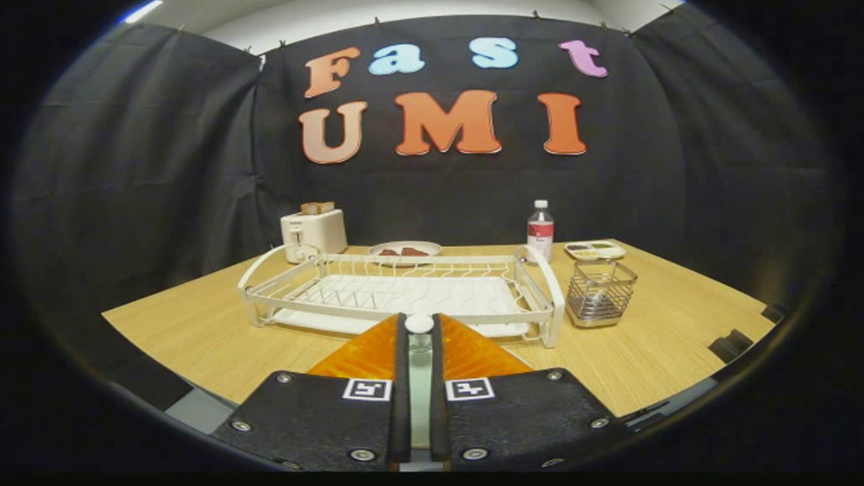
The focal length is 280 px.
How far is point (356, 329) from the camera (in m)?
0.353
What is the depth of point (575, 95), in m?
0.742
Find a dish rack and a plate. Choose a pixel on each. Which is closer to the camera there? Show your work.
Dish rack: pixel (340, 291), depth ≈ 49.7 cm
Plate: pixel (421, 245), depth ≈ 85.4 cm
Compare the depths: 49.7 < 85.4
Answer: dish rack
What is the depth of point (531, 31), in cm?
73.3
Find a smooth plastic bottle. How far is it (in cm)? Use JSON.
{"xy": [539, 224], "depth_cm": 58.7}
